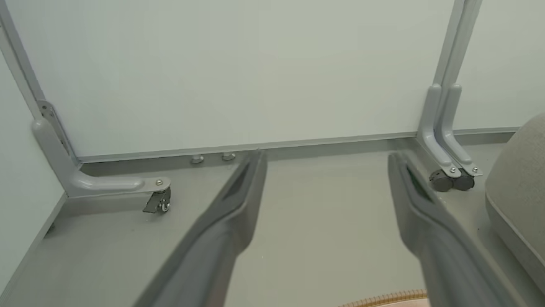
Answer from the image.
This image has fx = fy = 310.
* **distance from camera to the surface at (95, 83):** 0.713 m
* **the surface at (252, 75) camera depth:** 0.735 m
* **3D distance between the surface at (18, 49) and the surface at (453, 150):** 1.045 m
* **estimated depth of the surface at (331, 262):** 0.630 m
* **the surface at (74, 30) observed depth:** 0.646 m
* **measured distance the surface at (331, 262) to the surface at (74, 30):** 0.702 m
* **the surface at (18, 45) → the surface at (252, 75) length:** 0.459 m
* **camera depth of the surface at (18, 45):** 0.642 m
